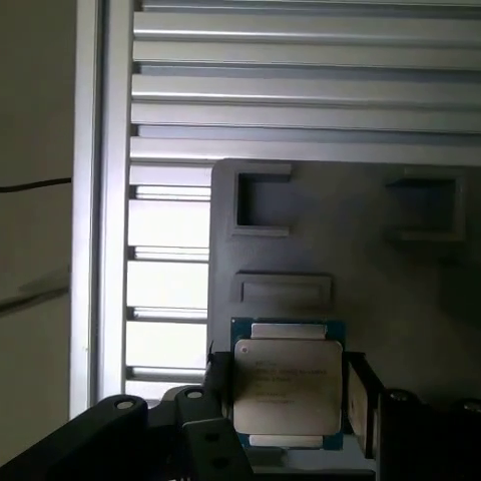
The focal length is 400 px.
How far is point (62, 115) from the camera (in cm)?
106.7
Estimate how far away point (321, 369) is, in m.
0.153
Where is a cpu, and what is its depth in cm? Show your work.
Location: (288, 389)
Edge pixels: (287, 446), (288, 320)
Apparent size = √((288 − 287)² + (446 − 320)²) = 126 px
Real size ≈ 4.8 cm
Distance from the camera = focal length × real size ÷ apparent size = 400 × 4.8 ÷ 126 = 15.2 cm
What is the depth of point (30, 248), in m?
1.082
